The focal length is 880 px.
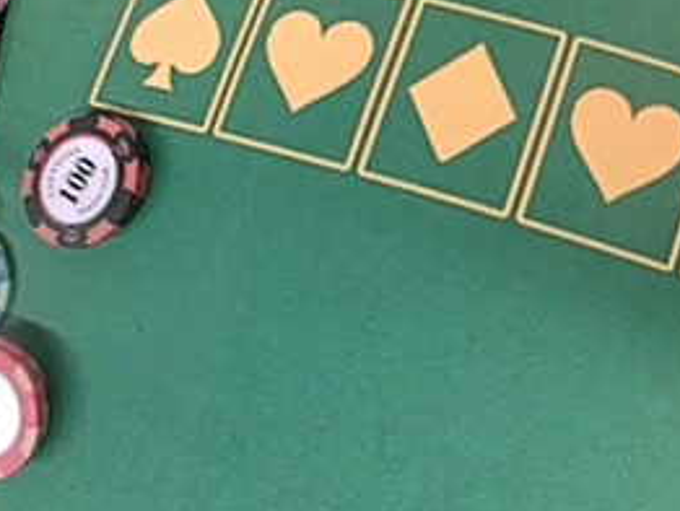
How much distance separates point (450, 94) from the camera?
0.239 meters

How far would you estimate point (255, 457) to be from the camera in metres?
0.235

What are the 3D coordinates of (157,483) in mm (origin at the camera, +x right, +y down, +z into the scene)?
(-53, 64, 241)

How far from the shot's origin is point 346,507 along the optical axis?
227 millimetres

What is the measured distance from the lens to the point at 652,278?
0.217m

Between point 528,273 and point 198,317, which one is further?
point 198,317

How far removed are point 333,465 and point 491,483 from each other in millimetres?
42

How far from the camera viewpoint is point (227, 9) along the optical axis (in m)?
0.261

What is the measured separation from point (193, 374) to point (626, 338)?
0.118 meters

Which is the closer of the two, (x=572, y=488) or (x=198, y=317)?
(x=572, y=488)

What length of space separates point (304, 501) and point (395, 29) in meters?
0.134

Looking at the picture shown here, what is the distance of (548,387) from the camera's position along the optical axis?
219mm

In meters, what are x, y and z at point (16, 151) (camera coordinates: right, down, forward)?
(-0.104, -0.035, 0.272)

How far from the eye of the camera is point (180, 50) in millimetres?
262

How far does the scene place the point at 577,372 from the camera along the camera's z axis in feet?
0.715

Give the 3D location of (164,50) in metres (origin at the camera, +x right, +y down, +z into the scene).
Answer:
(-0.054, -0.064, 0.263)

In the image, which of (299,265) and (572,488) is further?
(299,265)

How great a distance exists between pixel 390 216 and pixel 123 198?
0.076 m

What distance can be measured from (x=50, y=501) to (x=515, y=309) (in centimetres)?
14.8

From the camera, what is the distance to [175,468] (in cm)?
24.1

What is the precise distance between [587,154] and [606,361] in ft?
0.181
